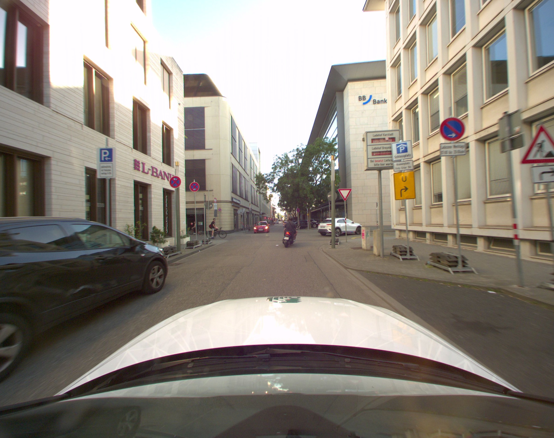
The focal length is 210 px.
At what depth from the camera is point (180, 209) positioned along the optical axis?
14.4 meters

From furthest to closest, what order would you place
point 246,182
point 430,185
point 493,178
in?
point 246,182
point 430,185
point 493,178

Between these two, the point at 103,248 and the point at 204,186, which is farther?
the point at 204,186

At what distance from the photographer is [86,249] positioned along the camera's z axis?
3.18m

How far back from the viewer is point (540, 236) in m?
5.40

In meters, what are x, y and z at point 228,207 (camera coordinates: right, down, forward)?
(-6.96, -1.28, 27.34)

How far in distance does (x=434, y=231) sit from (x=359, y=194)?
857 inches

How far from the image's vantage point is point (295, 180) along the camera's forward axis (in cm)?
2498

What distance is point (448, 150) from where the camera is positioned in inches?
201

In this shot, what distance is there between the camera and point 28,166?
638 cm

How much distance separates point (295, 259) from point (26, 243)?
21.8 ft

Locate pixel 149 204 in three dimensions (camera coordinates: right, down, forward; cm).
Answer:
(-714, -72, 1126)

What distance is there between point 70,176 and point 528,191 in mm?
14135

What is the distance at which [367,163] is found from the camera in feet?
22.8

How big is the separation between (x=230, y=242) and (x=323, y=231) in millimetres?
7270

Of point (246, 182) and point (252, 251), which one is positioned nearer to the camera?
point (252, 251)

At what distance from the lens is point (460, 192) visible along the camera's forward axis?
8.19 m

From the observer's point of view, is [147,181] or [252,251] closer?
[252,251]

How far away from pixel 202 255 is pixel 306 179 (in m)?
19.5

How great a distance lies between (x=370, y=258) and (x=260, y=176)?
24.1m

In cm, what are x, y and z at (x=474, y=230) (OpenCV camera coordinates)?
(678, 45, 727)

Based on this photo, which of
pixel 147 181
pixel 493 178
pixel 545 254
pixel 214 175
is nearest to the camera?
pixel 545 254

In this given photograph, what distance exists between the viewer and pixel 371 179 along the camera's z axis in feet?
99.0
